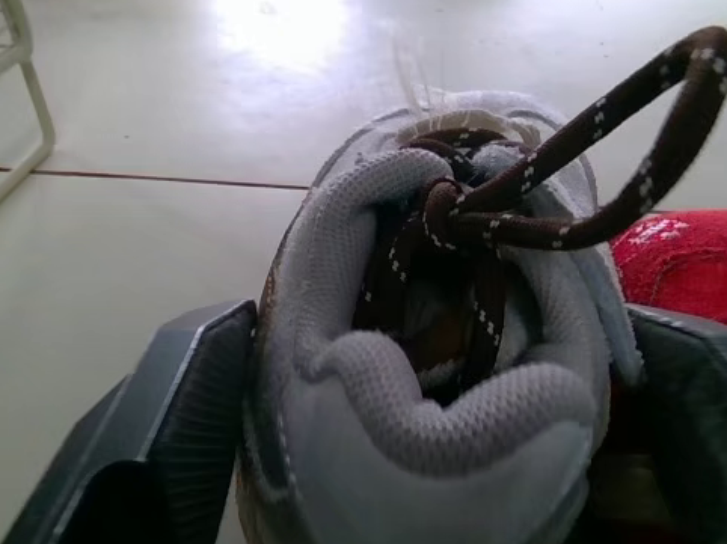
Looking at the surface at x=483, y=116 and the surface at x=350, y=430, the one further back is the surface at x=483, y=116.
Looking at the surface at x=302, y=2 and the surface at x=355, y=540, the one further back is the surface at x=302, y=2.
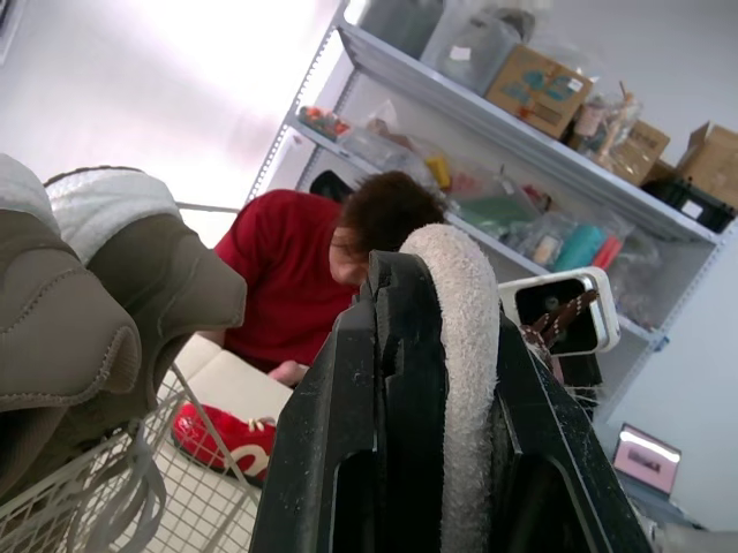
Looking at the surface at x=153, y=319 and the surface at x=476, y=297, the one further back is the surface at x=153, y=319.
Looking at the surface at x=112, y=232 and the surface at x=481, y=296, the one further back is the surface at x=112, y=232.
